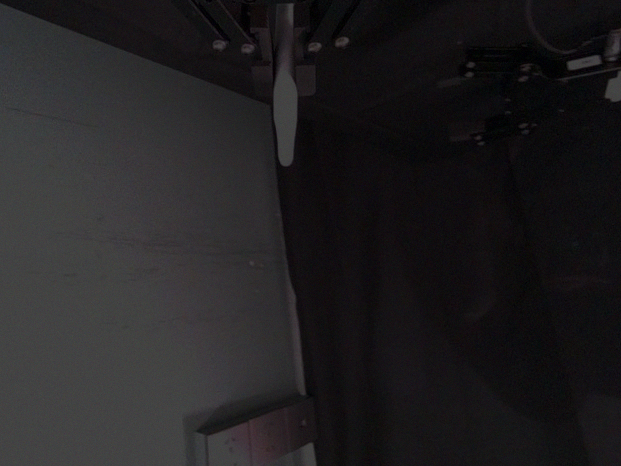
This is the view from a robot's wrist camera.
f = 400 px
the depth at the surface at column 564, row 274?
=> It's about 70.8 cm away.
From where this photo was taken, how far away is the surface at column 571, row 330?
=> 68.9 cm from the camera.
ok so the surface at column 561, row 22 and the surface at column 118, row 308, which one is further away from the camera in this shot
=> the surface at column 118, row 308
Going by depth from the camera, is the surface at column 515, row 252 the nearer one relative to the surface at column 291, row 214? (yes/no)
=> yes
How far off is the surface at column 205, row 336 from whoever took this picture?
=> Around 75.4 cm.
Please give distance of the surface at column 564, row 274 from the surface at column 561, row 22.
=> It's about 44.8 cm.
